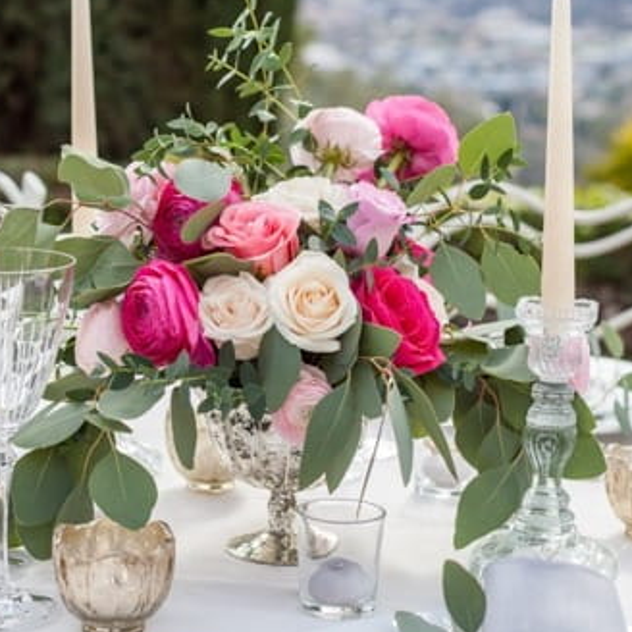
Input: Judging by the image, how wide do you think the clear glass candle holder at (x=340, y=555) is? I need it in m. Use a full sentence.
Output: Side to side, the width of the clear glass candle holder at (x=340, y=555) is about 0.05 m.
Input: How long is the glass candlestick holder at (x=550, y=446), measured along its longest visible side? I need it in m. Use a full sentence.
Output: The estimated length of the glass candlestick holder at (x=550, y=446) is 0.15 m.
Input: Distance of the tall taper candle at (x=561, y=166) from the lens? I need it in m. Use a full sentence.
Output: Looking through the camera, the tall taper candle at (x=561, y=166) is about 1.40 m away.
